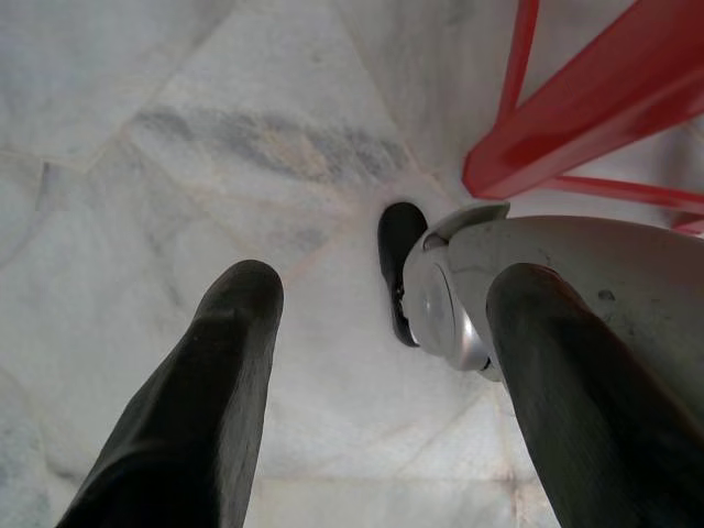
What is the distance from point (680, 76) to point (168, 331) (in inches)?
24.91

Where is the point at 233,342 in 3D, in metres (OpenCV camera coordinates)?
(-0.019, 0.012, 0.069)

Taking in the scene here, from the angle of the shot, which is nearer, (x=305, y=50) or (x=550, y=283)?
(x=550, y=283)

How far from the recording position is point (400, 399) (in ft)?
2.067

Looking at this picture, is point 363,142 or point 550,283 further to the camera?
point 363,142

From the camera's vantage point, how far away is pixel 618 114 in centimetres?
29.9

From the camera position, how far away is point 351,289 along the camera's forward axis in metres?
0.622

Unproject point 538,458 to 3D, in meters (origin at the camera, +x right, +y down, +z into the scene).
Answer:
(0.034, 0.036, 0.082)

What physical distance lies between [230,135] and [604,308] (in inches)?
22.86

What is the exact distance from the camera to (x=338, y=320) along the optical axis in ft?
2.055

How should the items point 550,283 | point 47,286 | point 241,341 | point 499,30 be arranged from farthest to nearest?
point 47,286, point 499,30, point 550,283, point 241,341

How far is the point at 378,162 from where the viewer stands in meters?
0.608

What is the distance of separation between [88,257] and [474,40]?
0.616 metres

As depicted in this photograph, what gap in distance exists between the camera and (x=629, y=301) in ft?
0.383

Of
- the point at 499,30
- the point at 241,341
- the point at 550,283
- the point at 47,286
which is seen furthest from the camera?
the point at 47,286

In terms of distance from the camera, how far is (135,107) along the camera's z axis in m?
0.617

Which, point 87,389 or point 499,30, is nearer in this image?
point 499,30

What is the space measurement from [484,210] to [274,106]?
0.404 meters

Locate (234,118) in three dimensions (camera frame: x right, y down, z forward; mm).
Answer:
(-164, -199, 612)

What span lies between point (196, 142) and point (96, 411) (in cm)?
42.3

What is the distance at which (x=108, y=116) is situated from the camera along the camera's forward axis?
619 millimetres

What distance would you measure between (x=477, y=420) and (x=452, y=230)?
16.36 inches

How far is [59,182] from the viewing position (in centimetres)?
63.0
